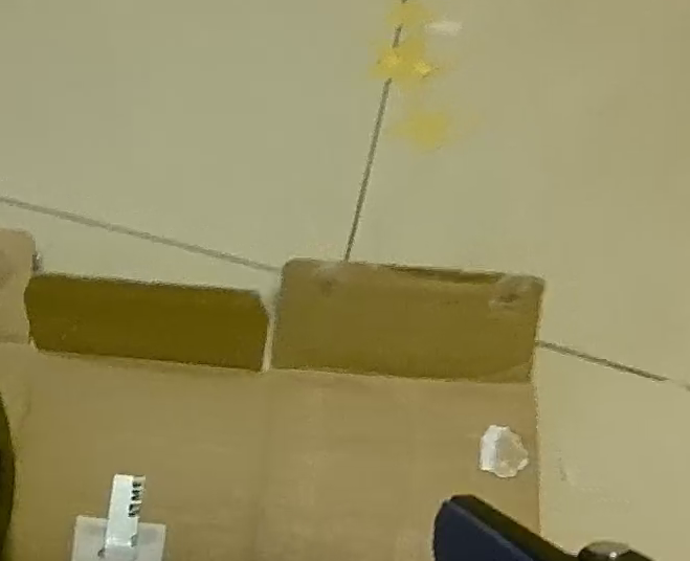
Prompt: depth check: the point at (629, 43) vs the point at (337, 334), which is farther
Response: point at (629, 43)

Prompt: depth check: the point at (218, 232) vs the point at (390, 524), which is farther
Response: point at (218, 232)

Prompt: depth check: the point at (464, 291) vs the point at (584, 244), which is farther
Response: point at (584, 244)

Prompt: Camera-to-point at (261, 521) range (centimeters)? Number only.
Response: 38.1

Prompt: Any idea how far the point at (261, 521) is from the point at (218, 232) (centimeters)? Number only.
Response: 17.5

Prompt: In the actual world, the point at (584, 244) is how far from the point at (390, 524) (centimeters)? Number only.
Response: 23.1

